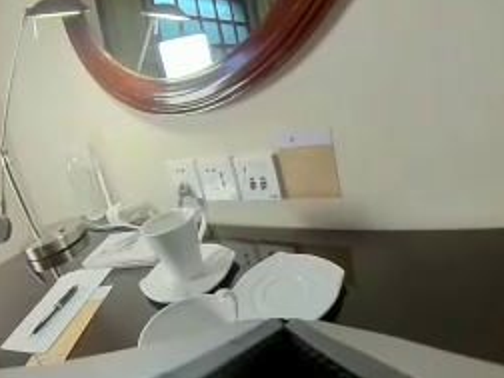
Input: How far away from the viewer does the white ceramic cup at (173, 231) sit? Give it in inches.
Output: Maybe 15.3 in.
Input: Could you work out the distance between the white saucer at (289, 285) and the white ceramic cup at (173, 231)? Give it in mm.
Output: Roughly 171 mm.
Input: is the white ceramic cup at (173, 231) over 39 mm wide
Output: yes
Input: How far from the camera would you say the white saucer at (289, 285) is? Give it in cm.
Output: 37.9 cm, roughly.
